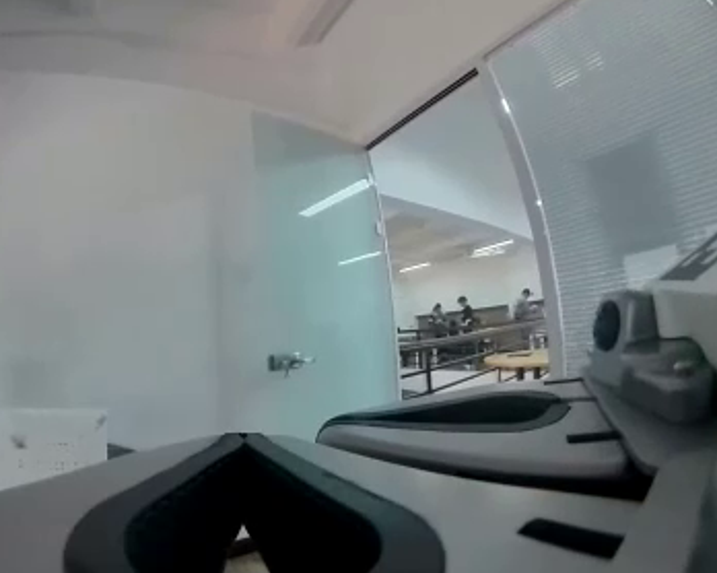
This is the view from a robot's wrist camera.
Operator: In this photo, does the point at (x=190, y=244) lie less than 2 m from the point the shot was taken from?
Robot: yes
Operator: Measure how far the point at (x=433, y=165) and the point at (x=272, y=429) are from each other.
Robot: about 2.73 m
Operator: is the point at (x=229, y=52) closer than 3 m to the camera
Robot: yes
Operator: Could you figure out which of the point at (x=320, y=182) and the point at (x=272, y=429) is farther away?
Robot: the point at (x=320, y=182)
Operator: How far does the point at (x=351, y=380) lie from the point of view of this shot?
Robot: about 1.75 m
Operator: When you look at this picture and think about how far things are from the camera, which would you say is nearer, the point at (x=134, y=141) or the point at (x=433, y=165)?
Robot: the point at (x=134, y=141)
